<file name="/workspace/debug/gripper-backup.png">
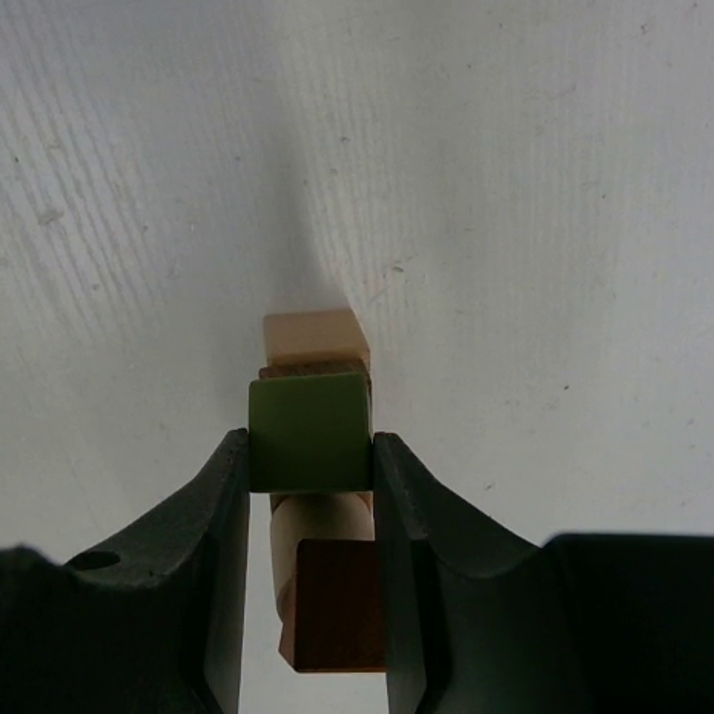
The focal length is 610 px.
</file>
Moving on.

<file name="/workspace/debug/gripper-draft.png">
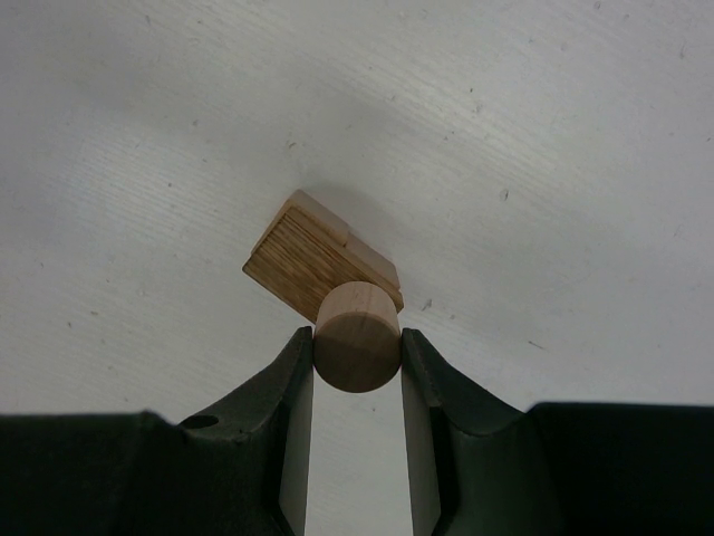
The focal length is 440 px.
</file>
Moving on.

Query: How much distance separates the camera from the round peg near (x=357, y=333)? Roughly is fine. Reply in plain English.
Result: Seen from the camera, the round peg near (x=357, y=333) lies at a depth of 5 inches.
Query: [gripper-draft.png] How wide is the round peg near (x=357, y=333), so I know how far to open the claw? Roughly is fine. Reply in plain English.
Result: In reality, the round peg near (x=357, y=333) is 1 inch wide.
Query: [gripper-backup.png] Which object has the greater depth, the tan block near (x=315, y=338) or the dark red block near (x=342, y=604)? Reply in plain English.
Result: Looking at the tan block near (x=315, y=338) and the dark red block near (x=342, y=604), the one further back is the tan block.
